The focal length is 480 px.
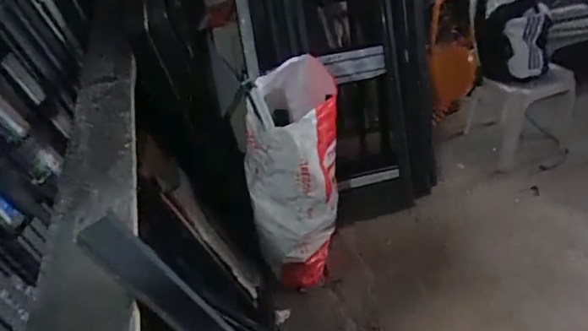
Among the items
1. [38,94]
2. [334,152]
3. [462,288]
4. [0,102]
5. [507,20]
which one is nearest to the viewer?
[0,102]

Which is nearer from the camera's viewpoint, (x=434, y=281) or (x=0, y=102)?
(x=0, y=102)

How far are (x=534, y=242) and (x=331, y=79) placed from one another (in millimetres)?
1044

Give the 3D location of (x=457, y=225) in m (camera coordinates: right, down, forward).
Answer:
(0.697, 0.258, 2.034)

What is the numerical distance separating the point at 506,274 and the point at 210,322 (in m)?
1.497

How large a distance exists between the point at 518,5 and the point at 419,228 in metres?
1.061

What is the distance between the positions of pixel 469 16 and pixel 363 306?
5.042ft

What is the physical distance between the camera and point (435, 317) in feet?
5.770

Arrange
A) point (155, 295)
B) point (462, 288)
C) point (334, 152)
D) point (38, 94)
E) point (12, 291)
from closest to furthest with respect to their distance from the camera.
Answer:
point (155, 295) → point (12, 291) → point (38, 94) → point (334, 152) → point (462, 288)

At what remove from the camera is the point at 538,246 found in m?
1.885

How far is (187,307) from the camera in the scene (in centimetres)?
75.5

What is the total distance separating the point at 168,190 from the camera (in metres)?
1.456

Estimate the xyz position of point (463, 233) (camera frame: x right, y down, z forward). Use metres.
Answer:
(0.715, 0.287, 2.013)

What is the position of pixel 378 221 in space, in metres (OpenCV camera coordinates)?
(0.359, 0.238, 2.020)

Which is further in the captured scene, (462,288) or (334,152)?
(462,288)

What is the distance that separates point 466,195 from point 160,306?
1693mm

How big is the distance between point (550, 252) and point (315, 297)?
3.123 feet

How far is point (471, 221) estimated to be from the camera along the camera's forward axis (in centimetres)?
204.1

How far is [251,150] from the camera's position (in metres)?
1.551

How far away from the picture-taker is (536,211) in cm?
203.5

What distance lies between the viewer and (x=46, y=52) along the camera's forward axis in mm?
1483

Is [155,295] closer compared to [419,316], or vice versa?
[155,295]

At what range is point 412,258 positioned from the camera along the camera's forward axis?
6.322 ft
